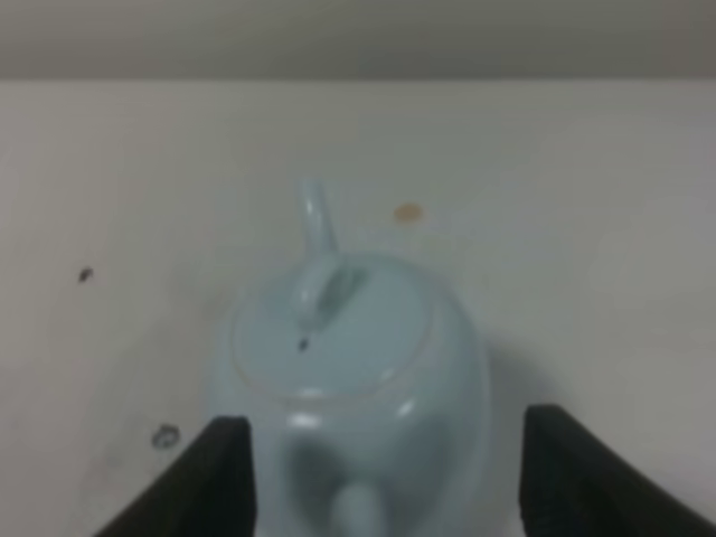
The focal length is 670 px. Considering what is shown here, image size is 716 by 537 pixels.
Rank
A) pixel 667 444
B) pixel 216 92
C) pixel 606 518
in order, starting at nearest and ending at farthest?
pixel 606 518 → pixel 667 444 → pixel 216 92

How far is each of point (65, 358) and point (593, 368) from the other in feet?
0.65

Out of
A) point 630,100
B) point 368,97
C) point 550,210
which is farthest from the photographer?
point 368,97

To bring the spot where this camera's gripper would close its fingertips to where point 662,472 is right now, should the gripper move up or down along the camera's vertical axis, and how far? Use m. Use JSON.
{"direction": "down", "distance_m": 0.027}

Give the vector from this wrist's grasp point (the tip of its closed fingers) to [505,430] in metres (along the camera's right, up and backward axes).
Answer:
(0.042, -0.019, -0.093)

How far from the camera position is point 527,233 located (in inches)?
11.33

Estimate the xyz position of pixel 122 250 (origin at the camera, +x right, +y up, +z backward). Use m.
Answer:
(-0.112, 0.011, -0.323)

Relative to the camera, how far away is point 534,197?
307 mm

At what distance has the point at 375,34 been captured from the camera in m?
0.44

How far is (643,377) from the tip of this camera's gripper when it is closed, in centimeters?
13.6

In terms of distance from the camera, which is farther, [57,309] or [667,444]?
[57,309]

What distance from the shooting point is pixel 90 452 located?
0.754 feet

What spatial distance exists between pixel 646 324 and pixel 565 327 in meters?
0.03

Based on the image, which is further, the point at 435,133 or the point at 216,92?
the point at 216,92

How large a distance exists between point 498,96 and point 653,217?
140 mm

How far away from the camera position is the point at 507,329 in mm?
247

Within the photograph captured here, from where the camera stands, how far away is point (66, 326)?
284 millimetres

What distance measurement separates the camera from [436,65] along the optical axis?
43.8 cm

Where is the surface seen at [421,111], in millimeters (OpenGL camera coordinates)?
(37, 93, -392)

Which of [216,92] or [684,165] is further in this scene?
[216,92]

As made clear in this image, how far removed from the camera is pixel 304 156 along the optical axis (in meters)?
0.37

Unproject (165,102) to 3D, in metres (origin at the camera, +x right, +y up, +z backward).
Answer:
(-0.130, 0.115, -0.458)

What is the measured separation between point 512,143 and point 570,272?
0.10 meters

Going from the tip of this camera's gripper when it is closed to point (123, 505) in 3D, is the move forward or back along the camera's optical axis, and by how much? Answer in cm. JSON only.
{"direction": "forward", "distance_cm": 9.3}

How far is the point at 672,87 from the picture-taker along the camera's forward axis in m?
0.36

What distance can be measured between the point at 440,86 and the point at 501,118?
0.06 m

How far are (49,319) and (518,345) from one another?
0.636 feet
